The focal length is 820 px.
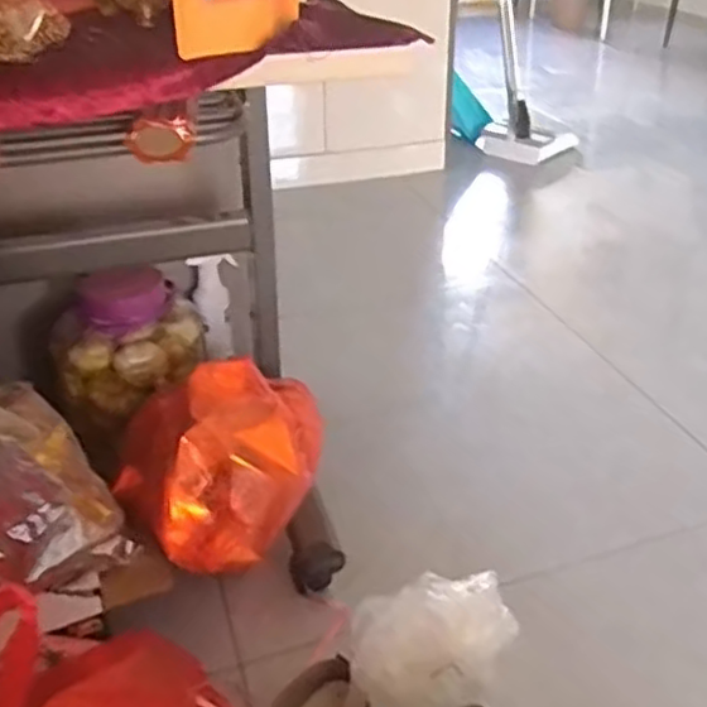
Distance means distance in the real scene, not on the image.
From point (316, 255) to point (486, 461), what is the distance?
3.323 feet

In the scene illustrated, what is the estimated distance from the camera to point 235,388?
1.036 meters

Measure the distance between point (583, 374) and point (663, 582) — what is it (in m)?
0.522

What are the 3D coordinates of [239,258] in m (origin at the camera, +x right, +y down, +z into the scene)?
(-0.174, -0.147, 1.241)

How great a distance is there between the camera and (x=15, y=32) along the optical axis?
602 mm

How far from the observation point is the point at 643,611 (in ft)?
3.440

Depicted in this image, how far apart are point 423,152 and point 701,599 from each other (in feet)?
5.278

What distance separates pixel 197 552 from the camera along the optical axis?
3.035 feet

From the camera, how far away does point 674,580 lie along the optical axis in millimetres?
1070

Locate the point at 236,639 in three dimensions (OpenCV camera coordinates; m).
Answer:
(-0.141, 0.344, 1.038)

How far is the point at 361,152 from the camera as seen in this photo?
2.298 meters

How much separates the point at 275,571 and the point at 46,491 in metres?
0.456

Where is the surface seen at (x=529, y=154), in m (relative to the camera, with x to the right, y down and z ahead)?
(0.538, -0.608, 2.434)

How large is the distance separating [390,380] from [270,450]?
0.656 metres

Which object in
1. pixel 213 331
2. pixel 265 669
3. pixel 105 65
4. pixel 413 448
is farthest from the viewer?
pixel 413 448

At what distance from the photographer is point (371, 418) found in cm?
160.7

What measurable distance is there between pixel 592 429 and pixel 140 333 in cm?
79.3

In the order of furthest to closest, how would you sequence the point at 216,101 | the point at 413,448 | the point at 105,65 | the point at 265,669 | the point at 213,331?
the point at 413,448
the point at 213,331
the point at 265,669
the point at 216,101
the point at 105,65

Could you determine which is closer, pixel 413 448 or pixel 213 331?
pixel 213 331

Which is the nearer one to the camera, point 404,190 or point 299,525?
point 299,525

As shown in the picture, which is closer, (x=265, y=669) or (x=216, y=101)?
(x=216, y=101)

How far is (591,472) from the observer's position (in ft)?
4.484

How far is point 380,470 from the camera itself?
61.78 inches
